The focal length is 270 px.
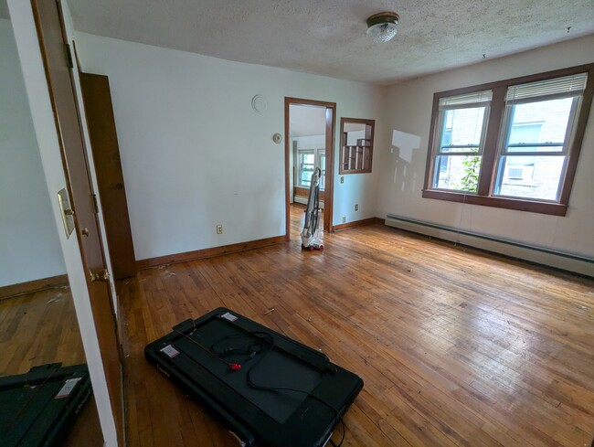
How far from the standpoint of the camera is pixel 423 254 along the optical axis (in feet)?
12.4

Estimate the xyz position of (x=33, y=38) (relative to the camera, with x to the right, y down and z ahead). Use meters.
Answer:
(-0.64, -0.45, 0.65)

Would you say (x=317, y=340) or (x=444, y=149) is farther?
(x=444, y=149)

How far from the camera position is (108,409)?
1002mm

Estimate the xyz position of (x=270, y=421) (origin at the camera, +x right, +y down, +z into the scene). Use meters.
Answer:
(-0.12, 0.93, 1.25)

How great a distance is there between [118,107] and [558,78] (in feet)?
16.0

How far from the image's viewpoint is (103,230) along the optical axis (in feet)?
7.50

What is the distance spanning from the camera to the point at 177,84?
121 inches

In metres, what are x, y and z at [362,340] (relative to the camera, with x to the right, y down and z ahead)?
(0.49, 0.88, 2.01)

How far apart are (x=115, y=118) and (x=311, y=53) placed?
7.49ft

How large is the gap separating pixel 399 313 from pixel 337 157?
2997 mm

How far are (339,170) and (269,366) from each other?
371 cm

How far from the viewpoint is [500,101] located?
3502mm

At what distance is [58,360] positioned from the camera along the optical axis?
846mm

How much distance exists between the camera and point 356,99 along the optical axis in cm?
462

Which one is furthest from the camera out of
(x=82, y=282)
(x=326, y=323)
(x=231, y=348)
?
(x=326, y=323)

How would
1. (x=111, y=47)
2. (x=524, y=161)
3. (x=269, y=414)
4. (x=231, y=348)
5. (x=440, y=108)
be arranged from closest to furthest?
(x=269, y=414), (x=231, y=348), (x=111, y=47), (x=524, y=161), (x=440, y=108)

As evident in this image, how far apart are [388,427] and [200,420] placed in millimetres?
982

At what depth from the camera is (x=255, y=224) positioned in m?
3.95

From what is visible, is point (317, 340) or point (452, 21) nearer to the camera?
point (317, 340)

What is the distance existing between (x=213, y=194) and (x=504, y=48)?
3927 mm

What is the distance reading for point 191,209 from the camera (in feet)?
11.1

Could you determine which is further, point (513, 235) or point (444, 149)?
point (444, 149)
